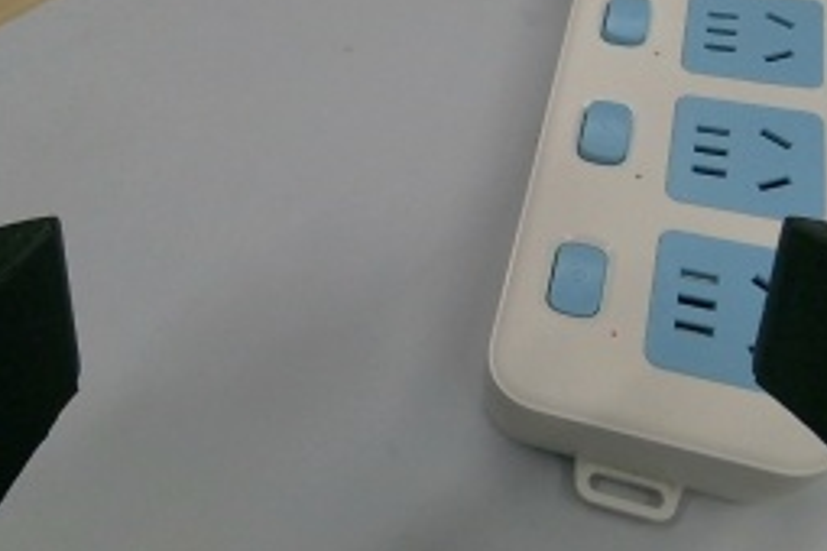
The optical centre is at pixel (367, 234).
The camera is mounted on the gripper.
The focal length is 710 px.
<question>Locate the power strip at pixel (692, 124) in 3D relative to the camera. Output x, y, z in centimetres, where the axes are x right, y up, z backward.</question>
<answer>[8.2, 2.8, -17.7]</answer>
<question>position of the blue switch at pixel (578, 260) wrt camera, x right, y up, z backward, units centimetres?</question>
<answer>[4.8, -0.6, -16.0]</answer>
